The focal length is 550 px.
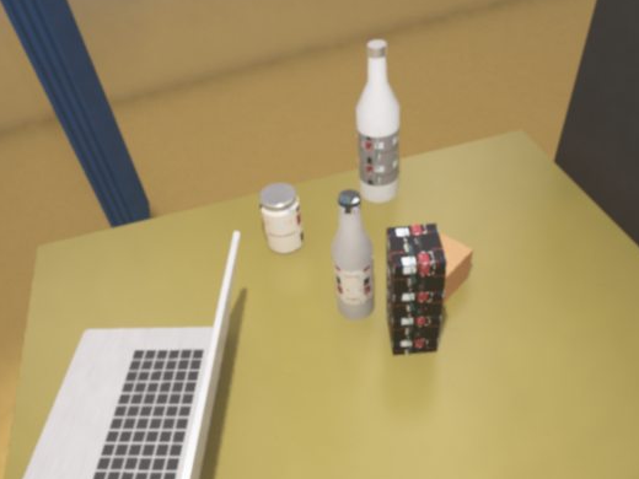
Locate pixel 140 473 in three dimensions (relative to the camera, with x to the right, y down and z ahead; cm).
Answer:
(-23.3, 30.5, 70.6)

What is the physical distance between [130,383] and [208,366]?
0.969 feet

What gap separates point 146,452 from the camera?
0.726 meters

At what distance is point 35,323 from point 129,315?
164 millimetres

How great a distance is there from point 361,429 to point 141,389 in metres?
0.325

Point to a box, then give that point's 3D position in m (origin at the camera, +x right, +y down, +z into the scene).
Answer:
(414, 288), at (0.123, 0.063, 0.709)

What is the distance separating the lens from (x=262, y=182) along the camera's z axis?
8.602 ft

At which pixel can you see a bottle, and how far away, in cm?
(353, 260), 77.2 cm

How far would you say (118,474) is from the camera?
2.321 feet

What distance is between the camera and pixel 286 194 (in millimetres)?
926

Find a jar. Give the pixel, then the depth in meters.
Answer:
(282, 218), 0.923 meters

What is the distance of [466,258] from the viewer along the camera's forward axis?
861 mm

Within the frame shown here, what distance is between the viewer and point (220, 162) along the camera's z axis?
276.8cm

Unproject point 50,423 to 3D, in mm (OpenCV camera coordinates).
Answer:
(-383, 262, 771)

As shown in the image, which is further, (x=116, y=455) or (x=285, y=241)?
(x=285, y=241)

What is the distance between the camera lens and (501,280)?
2.955ft

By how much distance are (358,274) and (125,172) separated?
1.662 meters

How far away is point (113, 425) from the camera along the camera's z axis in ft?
2.489
